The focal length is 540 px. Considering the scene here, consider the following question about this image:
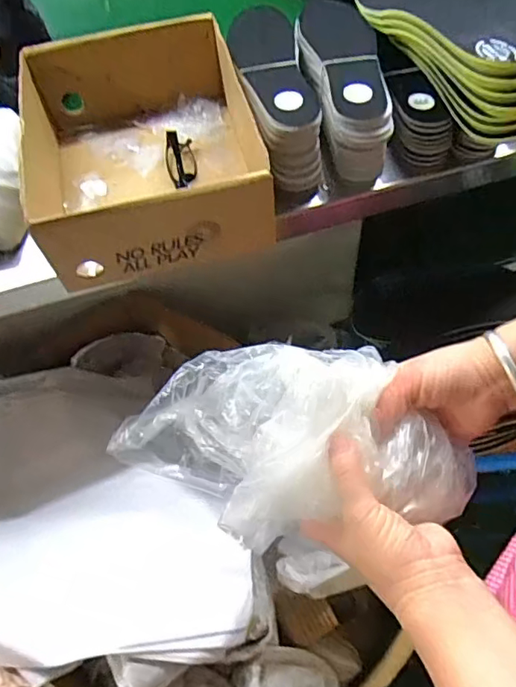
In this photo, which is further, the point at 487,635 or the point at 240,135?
the point at 240,135

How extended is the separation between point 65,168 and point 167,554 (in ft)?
1.52

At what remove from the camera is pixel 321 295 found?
3.258ft

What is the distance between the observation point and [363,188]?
0.58 m

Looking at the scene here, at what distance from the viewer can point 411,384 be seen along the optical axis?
361 mm

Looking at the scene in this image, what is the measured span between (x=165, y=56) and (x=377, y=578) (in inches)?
22.66

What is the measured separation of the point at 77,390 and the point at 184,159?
0.34 m

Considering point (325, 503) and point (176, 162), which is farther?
point (176, 162)

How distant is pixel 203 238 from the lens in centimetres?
50.1

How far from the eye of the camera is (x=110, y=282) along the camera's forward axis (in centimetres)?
52.7

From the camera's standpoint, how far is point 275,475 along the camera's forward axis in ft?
1.13

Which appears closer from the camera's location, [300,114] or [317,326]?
[300,114]

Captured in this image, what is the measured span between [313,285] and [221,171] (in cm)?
40.9

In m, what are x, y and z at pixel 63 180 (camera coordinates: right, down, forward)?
(-0.212, -0.178, 0.588)

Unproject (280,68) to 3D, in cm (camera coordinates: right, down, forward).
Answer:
(2.3, -28.2, 55.3)

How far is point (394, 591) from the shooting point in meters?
0.30

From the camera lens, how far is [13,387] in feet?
2.44

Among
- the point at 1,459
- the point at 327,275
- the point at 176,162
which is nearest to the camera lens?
the point at 176,162

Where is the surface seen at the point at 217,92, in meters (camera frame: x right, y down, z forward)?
(-0.049, -0.301, 0.647)

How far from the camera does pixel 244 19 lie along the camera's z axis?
62.8cm

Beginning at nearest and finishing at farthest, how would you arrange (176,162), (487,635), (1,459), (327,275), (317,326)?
(487,635)
(176,162)
(1,459)
(317,326)
(327,275)

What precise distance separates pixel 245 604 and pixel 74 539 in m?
0.22

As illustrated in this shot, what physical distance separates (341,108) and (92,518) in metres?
0.54
